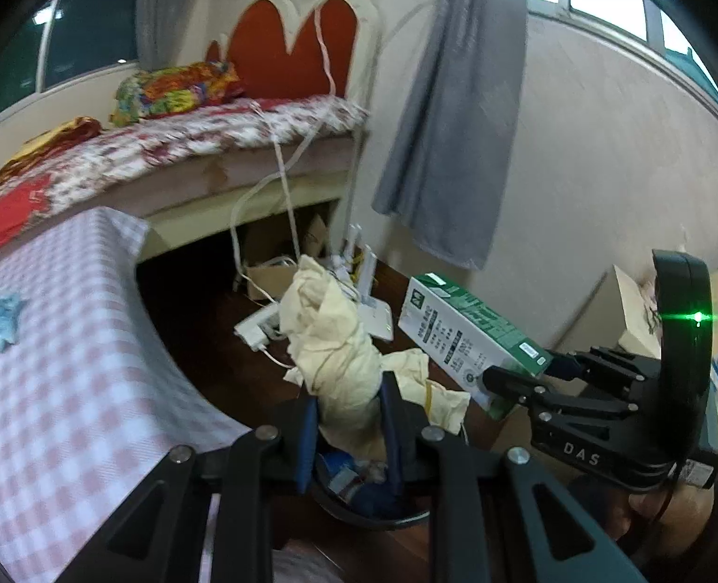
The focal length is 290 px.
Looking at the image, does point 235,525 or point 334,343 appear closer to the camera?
point 235,525

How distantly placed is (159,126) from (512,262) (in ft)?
3.34

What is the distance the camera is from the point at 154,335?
0.27 meters

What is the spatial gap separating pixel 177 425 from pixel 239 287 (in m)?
0.76

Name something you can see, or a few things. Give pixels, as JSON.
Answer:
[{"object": "blue paper scrap", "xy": [0, 313]}]

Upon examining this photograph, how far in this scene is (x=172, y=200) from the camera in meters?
0.48

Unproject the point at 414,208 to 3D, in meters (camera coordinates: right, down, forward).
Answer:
(0.125, -0.186, 0.616)

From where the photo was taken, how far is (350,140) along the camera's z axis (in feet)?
2.52

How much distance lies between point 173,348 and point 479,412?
829 mm

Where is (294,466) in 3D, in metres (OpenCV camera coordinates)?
(-0.017, 0.047, 0.065)

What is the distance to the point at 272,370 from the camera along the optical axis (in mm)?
659

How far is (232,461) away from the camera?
0.06 metres

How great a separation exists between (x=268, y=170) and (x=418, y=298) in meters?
0.56

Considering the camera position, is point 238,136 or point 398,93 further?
point 398,93

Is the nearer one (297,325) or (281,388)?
(297,325)

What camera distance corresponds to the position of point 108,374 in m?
0.13

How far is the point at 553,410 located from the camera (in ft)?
0.39

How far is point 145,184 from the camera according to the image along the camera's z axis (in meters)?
0.41
